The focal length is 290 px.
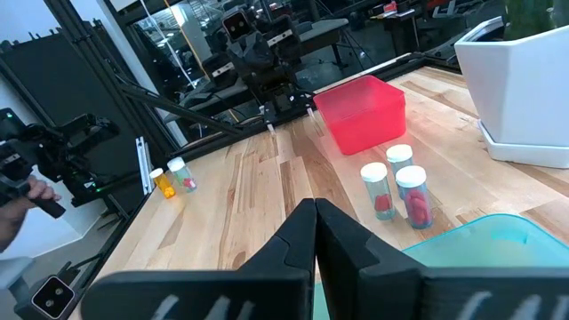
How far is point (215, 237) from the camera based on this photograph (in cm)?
41.2

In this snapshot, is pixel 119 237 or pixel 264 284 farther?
pixel 119 237

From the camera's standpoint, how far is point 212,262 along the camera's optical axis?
0.36 metres

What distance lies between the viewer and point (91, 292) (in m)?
0.04

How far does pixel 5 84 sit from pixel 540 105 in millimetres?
1150

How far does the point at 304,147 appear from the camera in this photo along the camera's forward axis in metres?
0.56

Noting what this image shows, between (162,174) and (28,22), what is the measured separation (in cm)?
177.0

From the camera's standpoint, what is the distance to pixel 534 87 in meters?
0.26

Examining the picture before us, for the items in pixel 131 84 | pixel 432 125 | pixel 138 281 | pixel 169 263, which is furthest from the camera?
pixel 131 84

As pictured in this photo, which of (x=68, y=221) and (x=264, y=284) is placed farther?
(x=68, y=221)

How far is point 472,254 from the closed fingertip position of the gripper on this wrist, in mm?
149

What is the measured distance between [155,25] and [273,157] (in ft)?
10.18

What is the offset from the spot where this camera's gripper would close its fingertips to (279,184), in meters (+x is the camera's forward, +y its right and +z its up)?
(0.366, -0.029, -0.020)

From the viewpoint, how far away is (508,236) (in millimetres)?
192

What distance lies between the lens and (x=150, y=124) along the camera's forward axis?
74.6 cm

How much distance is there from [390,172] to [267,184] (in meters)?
0.20

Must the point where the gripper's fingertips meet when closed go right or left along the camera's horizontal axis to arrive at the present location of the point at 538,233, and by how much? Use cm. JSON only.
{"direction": "right", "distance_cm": 14.2}

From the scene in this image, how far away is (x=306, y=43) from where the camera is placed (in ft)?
3.41

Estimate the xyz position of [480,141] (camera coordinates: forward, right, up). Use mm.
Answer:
(374, 247, 25)

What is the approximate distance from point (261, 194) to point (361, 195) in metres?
0.17

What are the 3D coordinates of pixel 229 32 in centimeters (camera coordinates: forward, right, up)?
(53.3, -11.3, 23.8)

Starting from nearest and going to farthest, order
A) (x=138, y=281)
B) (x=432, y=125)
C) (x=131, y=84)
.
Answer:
1. (x=138, y=281)
2. (x=432, y=125)
3. (x=131, y=84)

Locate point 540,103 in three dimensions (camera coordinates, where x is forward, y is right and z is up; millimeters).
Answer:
(266, 231, 53)

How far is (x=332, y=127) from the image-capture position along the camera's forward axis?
44.5 centimetres

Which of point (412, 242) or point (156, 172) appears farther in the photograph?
point (156, 172)

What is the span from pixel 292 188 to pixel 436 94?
1.100ft

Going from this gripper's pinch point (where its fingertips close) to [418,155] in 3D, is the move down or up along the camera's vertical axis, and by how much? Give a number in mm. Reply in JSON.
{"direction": "up", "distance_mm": 27}
